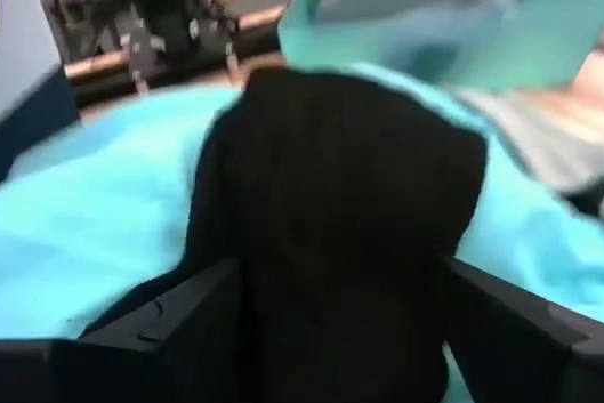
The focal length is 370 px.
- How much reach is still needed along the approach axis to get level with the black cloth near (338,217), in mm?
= 6
